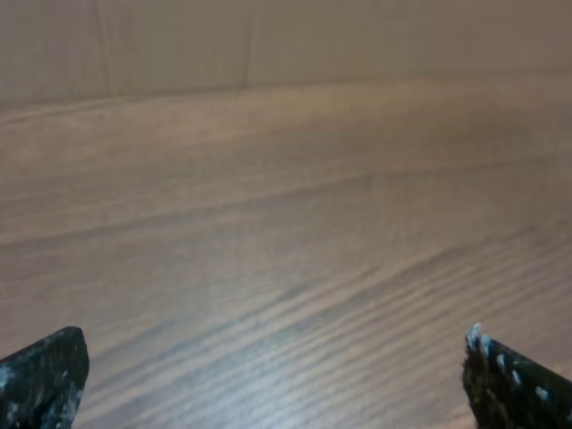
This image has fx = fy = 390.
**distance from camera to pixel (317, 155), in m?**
Looking through the camera, pixel (317, 155) is about 0.405m away.

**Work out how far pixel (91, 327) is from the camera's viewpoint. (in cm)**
The range from the camera to pixel (91, 327) is 26.2cm.

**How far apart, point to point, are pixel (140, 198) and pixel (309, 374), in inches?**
Measured point to point, pixel (140, 198) and pixel (309, 374) are 7.9in apart.

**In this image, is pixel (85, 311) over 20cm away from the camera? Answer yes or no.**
yes

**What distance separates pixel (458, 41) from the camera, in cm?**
The distance from the camera to pixel (458, 41) is 50.9cm.

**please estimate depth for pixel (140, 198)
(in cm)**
The depth of pixel (140, 198) is 33.2cm.

